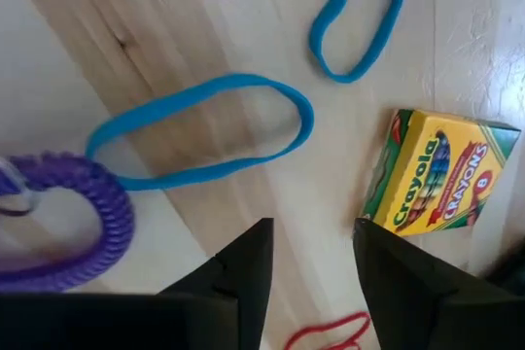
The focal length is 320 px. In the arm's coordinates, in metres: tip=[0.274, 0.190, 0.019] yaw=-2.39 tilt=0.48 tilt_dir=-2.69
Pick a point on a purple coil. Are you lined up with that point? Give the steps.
Purple coil: pixel (55, 223)
Spot straight below the gripper: (273, 185)
Gap right in the picture: about -0.077 m
Gap up in the picture: about 0.009 m (as if seen from straight overhead; perspective puts the point's pixel below the landing spot)
Picture right, in the arm's axes = (cos(yaw), sin(yaw)) = (cos(-2.39), sin(-2.39)) = (-0.731, -0.683)
Picture up, in the arm's axes = (-sin(yaw), cos(yaw)) = (0.683, -0.731)
Move = gap right * picture right + gap up * picture up = -0.077 * (-0.731, -0.683) + 0.009 * (0.683, -0.731) = (0.062, 0.046) m
New position = tip + move = (0.274, 0.190) + (0.062, 0.046) = (0.336, 0.236) m
Distance to move = sqrt(0.062^2 + 0.046^2) = 0.077 m
Lined up (within 0.02 m)? 0.077 >= 0.02, so no
